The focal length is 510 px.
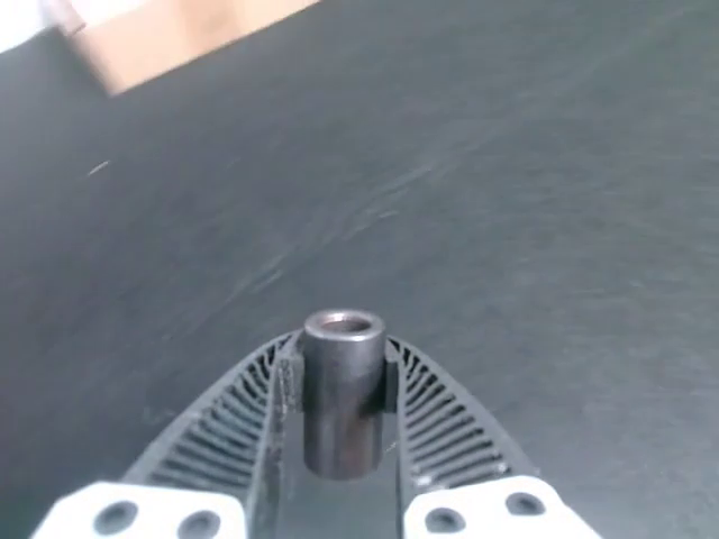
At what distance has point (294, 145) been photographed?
328mm

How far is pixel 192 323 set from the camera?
26.8 centimetres

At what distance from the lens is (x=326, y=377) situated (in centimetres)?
11.9

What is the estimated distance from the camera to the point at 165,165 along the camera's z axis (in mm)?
328

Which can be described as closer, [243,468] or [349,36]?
[243,468]

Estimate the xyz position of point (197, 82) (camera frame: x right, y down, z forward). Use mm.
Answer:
(-126, -135, 366)

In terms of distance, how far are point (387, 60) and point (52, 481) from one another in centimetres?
32.1

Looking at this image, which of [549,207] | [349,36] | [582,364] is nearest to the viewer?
[582,364]

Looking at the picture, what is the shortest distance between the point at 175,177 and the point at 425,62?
0.189m

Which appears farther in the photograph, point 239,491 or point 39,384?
point 39,384

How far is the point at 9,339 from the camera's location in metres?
0.271

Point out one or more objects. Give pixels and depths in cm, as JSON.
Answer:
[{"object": "dark metal cylinder sleeve", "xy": [339, 393], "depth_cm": 12.0}]

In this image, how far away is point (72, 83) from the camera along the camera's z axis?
1.233ft

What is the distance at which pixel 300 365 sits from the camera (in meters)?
0.122

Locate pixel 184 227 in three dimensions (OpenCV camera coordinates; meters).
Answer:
(-0.111, -0.025, 0.301)

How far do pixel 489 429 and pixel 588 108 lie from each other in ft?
0.960

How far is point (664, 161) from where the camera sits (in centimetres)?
30.2
